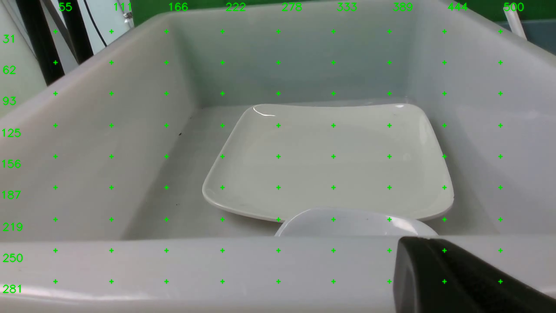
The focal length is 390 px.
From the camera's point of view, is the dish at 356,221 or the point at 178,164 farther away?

The point at 178,164, I'd say.

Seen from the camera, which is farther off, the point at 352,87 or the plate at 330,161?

The point at 352,87, it's more distant.

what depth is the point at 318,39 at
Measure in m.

Looks like 0.566 m.

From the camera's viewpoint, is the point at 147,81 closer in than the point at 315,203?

no

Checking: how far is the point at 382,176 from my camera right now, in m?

Close to 0.425 m.

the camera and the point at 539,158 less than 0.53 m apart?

yes

